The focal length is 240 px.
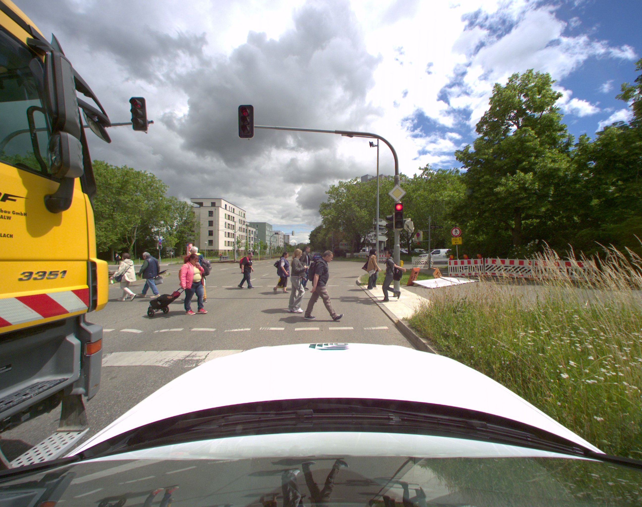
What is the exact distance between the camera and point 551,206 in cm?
1260

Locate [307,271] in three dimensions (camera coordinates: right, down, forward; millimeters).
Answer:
(-400, 451, 5526)

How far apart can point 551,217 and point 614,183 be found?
3.30 meters

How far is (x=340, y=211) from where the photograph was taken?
143ft

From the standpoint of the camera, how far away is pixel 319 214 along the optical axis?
4569 cm

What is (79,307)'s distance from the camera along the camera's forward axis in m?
1.63

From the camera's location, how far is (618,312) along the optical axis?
319cm

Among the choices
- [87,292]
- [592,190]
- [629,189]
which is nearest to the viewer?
[87,292]

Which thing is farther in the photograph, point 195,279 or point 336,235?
point 336,235

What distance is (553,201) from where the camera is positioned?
12754 mm

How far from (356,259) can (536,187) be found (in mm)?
30287

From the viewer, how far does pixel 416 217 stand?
37.8 metres

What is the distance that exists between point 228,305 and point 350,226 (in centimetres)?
4158

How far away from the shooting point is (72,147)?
54.6 inches

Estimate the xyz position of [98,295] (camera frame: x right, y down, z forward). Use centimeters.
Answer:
(-173, 33, 184)

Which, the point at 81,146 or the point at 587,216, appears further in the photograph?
the point at 587,216

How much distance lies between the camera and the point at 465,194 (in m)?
16.0

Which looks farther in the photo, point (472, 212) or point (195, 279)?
point (472, 212)

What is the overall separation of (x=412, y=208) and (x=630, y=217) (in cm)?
2480

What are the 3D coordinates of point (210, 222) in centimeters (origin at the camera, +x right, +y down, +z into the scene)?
(-3424, -879, 7180)

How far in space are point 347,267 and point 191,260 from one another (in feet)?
60.9

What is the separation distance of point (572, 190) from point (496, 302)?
13426mm

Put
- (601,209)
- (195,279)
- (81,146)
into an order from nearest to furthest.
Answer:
1. (81,146)
2. (195,279)
3. (601,209)
